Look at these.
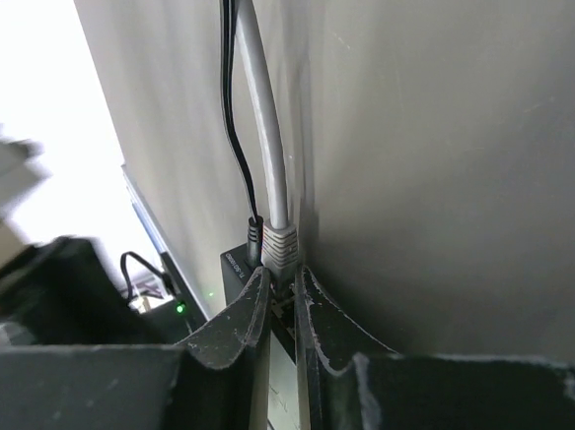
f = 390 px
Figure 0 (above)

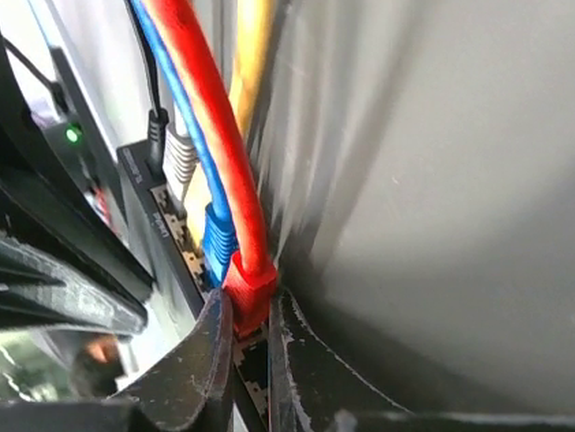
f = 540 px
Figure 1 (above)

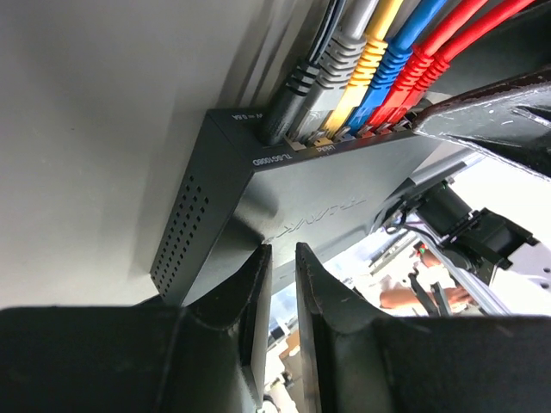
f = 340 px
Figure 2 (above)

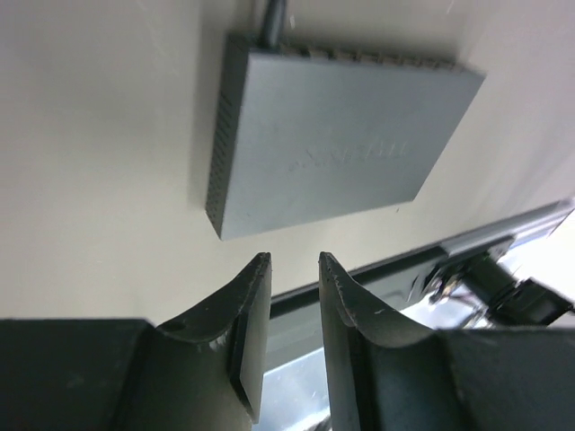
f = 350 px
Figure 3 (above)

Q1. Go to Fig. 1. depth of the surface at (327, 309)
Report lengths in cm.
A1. 12.7 centimeters.

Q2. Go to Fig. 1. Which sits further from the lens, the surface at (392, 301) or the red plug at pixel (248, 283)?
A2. The red plug at pixel (248, 283).

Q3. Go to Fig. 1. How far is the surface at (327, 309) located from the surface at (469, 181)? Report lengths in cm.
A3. 6.4 centimeters.

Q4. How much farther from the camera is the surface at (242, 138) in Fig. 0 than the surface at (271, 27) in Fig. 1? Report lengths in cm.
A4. 6.1 centimeters.

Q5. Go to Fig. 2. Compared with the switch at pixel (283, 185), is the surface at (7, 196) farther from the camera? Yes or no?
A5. No.

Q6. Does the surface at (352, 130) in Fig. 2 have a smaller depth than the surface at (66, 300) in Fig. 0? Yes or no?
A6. Yes.

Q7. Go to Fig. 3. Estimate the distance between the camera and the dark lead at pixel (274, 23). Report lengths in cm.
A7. 13.6 centimeters.

